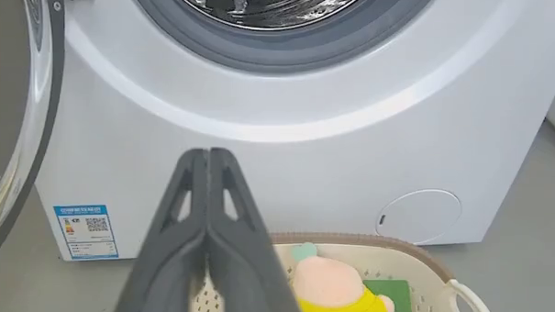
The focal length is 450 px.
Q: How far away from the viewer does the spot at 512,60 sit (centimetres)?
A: Roughly 49.3 centimetres from the viewpoint.
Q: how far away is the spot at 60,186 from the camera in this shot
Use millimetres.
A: 524 millimetres from the camera.
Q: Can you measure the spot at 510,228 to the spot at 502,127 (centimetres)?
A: The distance is about 27.6 centimetres.
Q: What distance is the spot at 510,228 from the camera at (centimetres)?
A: Roughly 75.9 centimetres.
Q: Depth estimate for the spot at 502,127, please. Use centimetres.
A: 55.2 centimetres, roughly.
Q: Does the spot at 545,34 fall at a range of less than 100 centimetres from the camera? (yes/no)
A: yes
